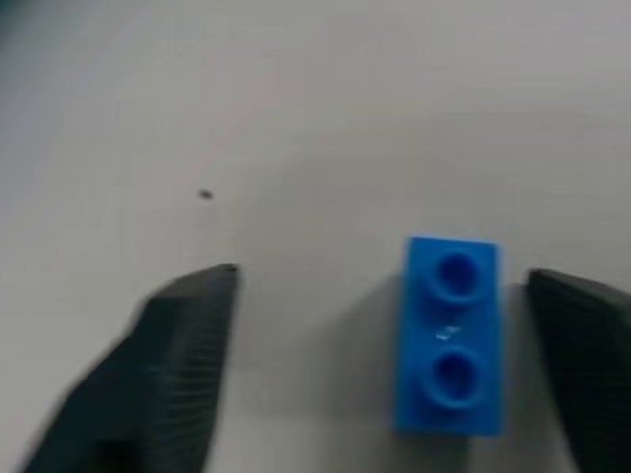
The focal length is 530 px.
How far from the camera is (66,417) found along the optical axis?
64 millimetres

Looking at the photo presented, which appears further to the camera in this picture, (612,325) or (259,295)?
(259,295)

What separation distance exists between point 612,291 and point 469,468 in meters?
0.038

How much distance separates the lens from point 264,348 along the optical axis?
0.326 ft

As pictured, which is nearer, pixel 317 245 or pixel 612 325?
pixel 612 325

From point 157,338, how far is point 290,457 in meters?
0.036

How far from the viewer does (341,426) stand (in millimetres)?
93

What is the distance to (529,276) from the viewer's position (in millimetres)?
95

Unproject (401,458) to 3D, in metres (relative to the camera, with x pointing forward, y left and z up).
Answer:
(0.090, -0.015, -0.039)

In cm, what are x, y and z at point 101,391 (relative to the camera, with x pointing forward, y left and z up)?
(6.6, 2.6, -1.9)

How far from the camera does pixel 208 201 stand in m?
0.113

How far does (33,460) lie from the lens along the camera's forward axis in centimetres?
6.2

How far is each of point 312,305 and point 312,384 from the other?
0.049 feet

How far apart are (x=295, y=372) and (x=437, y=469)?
0.098 ft

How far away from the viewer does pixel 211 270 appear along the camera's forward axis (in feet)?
0.308

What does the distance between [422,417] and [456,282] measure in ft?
0.077

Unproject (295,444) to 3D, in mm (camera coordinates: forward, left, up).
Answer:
(92, 3, -36)

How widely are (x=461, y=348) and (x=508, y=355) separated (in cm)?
1.9

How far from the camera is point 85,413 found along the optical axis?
0.211 ft

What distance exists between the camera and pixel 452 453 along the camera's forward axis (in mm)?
89
